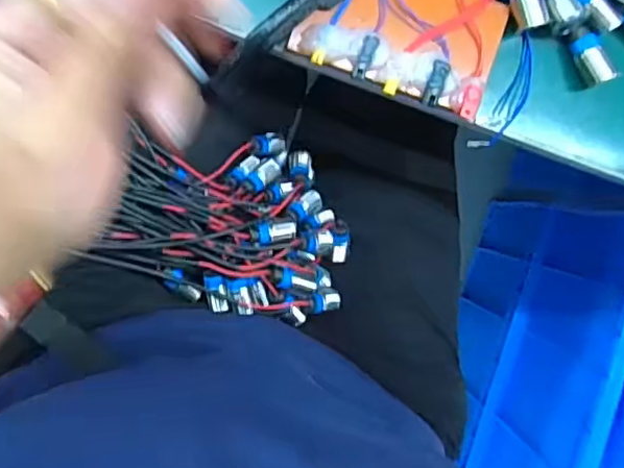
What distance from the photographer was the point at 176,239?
43.3 centimetres

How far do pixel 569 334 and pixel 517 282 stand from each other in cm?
16.1

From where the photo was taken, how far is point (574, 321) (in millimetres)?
795

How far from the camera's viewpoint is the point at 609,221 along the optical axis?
30.95 inches

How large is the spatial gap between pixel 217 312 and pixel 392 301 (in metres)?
0.144

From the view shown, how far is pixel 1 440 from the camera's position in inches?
8.86

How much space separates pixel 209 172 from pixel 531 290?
0.608 meters

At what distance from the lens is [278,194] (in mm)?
491

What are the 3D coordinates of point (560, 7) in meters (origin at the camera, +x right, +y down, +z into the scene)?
(0.145, -0.134, 0.344)

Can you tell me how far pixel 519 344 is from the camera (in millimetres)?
900

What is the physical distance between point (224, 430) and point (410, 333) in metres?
0.286

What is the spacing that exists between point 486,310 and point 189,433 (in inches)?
32.66

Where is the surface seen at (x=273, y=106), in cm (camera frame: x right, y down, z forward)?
(-3.3, -11.0, 49.4)

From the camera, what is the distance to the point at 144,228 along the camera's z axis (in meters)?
0.436

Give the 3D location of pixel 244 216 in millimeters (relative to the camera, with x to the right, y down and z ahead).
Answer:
(-54, -17, 471)

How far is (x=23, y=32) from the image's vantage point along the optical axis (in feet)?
0.575

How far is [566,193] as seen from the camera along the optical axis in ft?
3.013
